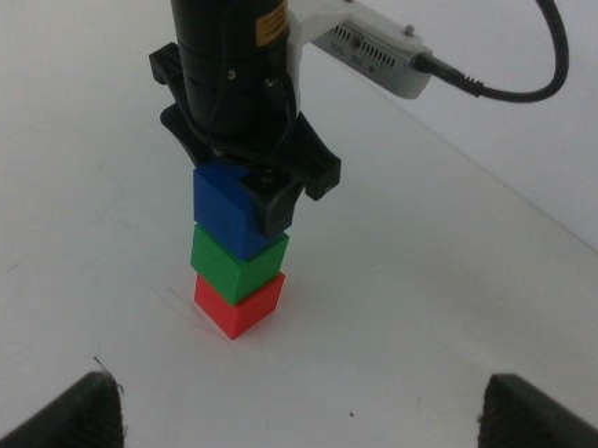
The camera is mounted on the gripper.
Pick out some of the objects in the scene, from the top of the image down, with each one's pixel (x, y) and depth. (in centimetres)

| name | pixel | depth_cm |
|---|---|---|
| green cube | [234, 279] | 44.9 |
| red cube | [234, 320] | 49.0 |

